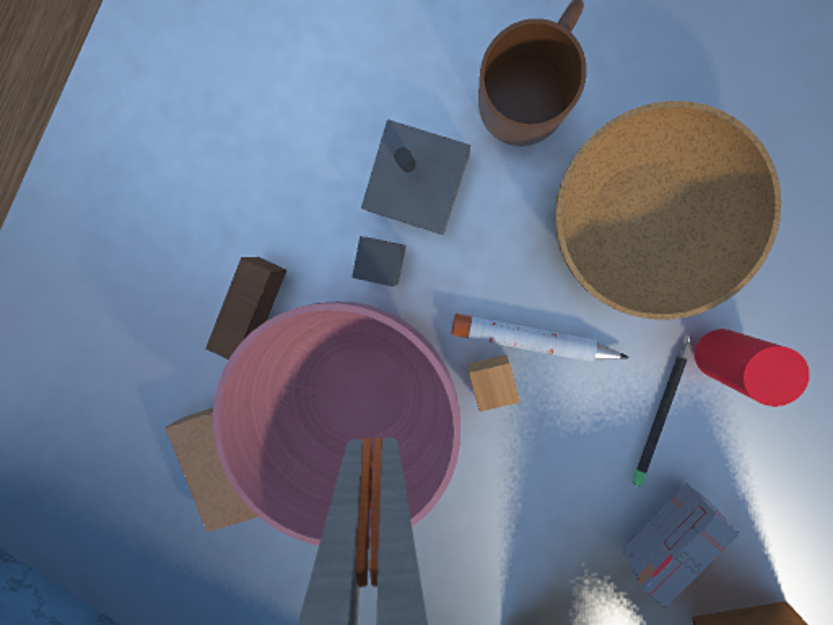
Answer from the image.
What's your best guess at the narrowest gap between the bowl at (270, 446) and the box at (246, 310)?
0.9 inches.
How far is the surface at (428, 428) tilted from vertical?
36°.
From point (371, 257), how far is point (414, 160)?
3.1 inches.
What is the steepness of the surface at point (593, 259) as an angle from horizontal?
38°.
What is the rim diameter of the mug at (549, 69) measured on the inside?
2.5 inches.
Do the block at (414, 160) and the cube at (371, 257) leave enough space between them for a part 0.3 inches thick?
Yes.
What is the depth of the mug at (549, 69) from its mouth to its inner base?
2.3 inches.
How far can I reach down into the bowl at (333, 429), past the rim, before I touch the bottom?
3.7 inches.
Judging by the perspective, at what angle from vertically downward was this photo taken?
9°.
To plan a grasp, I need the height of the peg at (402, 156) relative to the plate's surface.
1.3 inches.
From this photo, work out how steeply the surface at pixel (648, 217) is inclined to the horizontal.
0°.
